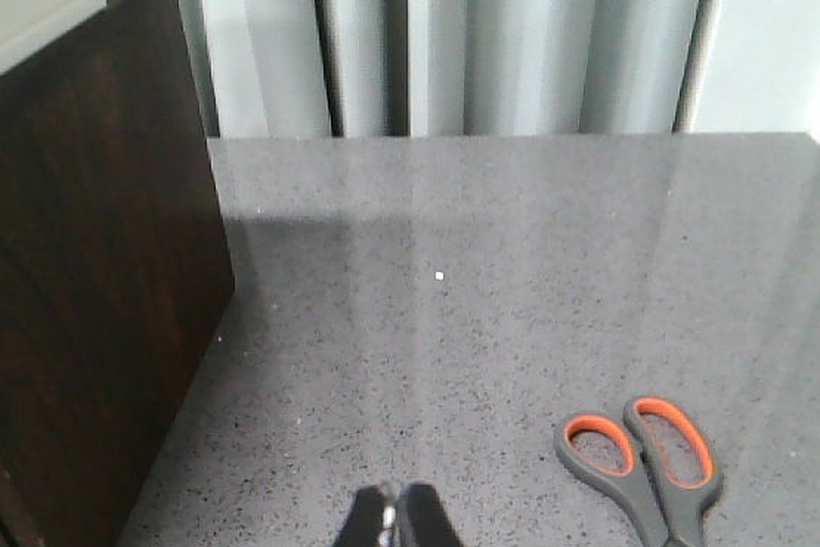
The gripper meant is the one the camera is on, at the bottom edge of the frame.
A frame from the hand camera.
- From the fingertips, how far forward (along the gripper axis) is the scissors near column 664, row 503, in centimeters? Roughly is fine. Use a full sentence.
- The forward distance from the fingertips along the tool axis to the scissors near column 664, row 503 is 20 cm.
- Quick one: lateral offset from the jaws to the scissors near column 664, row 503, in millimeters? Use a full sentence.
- Seen from the wrist camera, the scissors near column 664, row 503 is offset from the fingertips by 128 mm right.
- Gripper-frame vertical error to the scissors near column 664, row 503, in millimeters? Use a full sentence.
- For the arm to point straight at the scissors near column 664, row 503, its up/down shift in the end effector's frame is 124 mm down.
